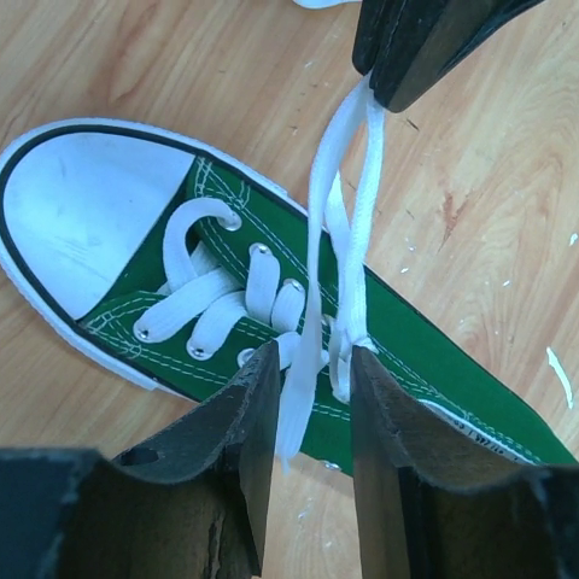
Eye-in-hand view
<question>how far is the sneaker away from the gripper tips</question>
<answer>7.1 centimetres</answer>
